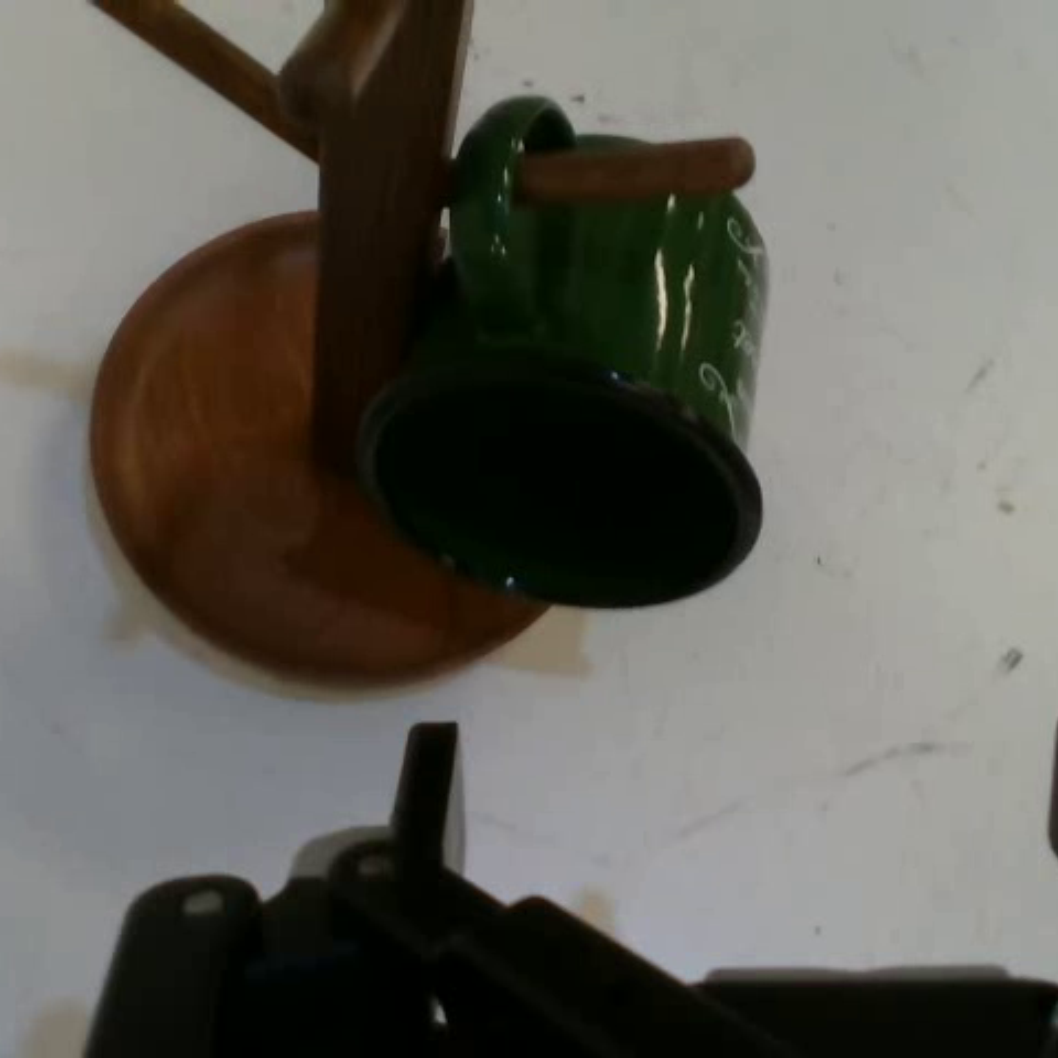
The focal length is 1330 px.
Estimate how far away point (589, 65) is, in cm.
47.4
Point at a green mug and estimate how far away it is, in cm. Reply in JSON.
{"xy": [556, 441], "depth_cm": 32.5}
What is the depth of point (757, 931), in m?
0.357
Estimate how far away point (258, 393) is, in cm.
39.7
